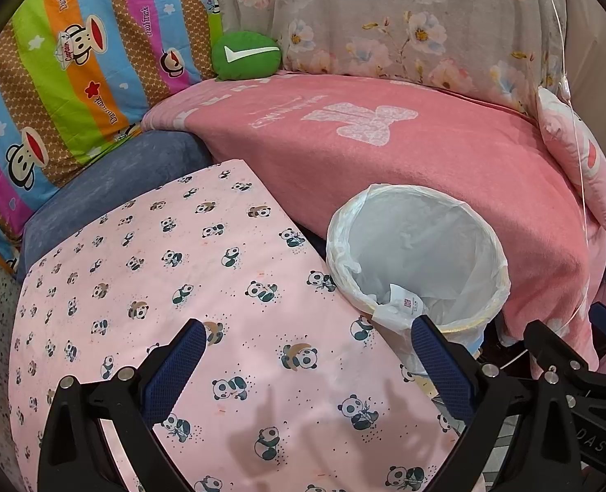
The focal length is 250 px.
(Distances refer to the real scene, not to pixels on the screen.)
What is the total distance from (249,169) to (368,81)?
667 mm

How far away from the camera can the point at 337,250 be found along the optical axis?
280 millimetres

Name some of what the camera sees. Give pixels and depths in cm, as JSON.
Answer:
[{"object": "panda cloth", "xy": [188, 290], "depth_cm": 28.4}]

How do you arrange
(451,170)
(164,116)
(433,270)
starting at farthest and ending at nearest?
(164,116), (433,270), (451,170)

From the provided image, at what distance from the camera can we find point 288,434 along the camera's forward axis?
17.3 centimetres

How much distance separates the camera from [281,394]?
199 millimetres

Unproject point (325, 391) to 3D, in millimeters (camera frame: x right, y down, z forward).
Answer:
(19, 130, 198)

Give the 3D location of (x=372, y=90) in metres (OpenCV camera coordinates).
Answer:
(0.223, -0.509, 0.689)

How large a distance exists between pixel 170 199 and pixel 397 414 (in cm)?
47.6

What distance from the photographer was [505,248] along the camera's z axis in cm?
31.7

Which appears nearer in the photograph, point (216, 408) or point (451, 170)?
point (216, 408)

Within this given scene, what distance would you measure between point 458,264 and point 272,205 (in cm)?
32.0

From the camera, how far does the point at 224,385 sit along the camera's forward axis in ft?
0.677

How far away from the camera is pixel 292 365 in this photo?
218mm

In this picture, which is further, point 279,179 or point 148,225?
point 279,179

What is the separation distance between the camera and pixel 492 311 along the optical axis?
212mm

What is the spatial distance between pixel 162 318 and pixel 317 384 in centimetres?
19.2

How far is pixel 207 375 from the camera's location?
0.697 ft
